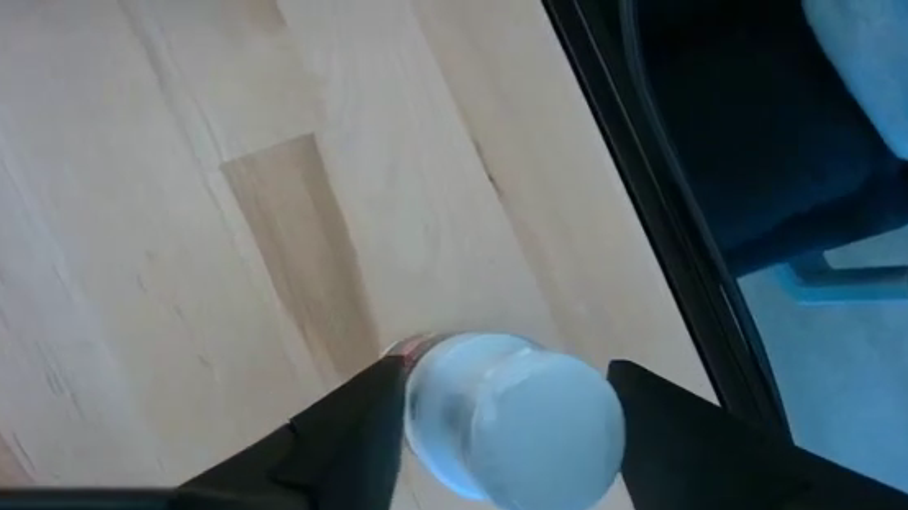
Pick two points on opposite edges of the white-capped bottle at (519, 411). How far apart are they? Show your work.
Real size: about 2.6 cm
Opposite edges: (481, 500), (546, 349)
Size in pixels = sqrt((546 - 481)^2 + (500 - 349)^2) = 164 px
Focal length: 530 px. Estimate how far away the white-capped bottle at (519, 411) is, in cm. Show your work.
Distance from the camera = focal length * real size / size in pixels = 530 * 2.6 / 164 = 8.4 cm
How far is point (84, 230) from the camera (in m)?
0.153
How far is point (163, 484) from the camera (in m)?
0.154
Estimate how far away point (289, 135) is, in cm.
17.2
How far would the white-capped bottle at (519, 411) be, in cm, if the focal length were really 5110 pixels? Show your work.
Distance from the camera = focal length * real size / size in pixels = 5110 * 2.6 / 164 = 81.0 cm
